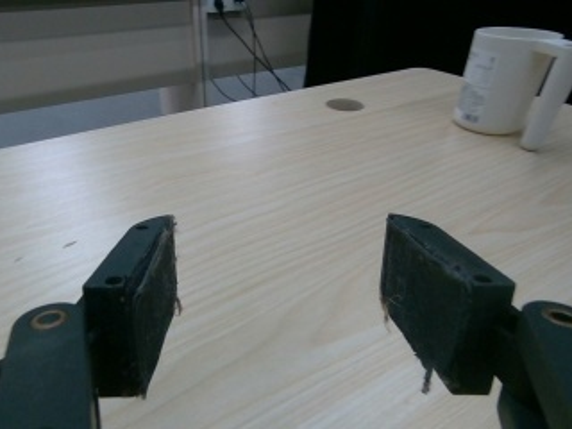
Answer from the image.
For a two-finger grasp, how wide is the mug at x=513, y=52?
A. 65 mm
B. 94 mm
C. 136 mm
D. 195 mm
B. 94 mm
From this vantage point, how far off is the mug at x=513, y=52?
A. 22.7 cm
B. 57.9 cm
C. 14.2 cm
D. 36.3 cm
D. 36.3 cm
